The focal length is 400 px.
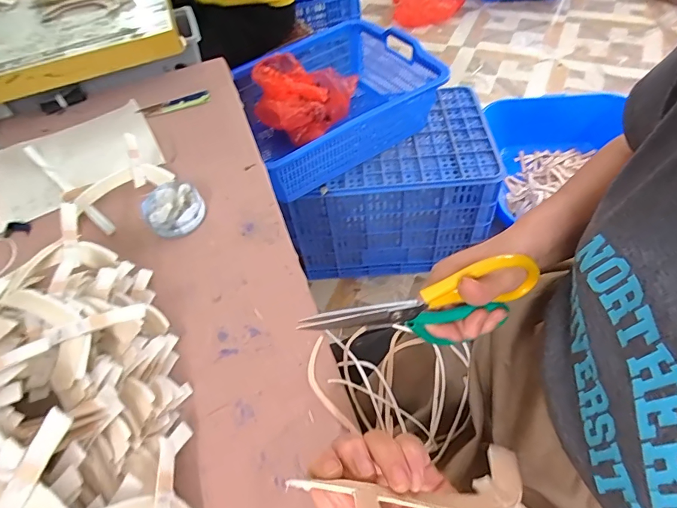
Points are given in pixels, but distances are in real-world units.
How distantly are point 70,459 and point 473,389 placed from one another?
1.117ft

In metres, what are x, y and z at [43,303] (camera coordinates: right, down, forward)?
(-0.250, 0.042, 0.341)

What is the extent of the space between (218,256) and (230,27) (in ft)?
2.722

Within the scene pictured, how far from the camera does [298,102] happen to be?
38.30 inches

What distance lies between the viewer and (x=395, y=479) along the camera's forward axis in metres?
0.226

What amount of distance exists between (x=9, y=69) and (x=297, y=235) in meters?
0.677

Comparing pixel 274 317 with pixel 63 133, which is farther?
pixel 63 133

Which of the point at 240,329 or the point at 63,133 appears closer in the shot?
the point at 240,329

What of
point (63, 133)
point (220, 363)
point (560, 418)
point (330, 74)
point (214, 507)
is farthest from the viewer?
point (330, 74)

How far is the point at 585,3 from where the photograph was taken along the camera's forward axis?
78.99 inches

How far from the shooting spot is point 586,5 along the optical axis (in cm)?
200.3

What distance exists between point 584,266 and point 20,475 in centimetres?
39.0

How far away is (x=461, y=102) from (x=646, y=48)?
1295mm

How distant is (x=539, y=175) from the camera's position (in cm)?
136.3

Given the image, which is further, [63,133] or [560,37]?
[560,37]

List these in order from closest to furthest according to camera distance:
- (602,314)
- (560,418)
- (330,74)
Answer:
(602,314), (560,418), (330,74)

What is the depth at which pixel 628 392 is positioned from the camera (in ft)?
0.770

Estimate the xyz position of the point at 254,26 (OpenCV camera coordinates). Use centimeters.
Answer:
(-22.4, -60.3, 106.9)

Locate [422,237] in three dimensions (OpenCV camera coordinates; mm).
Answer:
(235, -46, 1130)

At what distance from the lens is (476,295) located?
278 millimetres

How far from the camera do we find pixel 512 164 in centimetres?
141.5

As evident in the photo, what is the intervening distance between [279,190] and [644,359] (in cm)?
75.6

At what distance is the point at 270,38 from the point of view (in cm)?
112.9
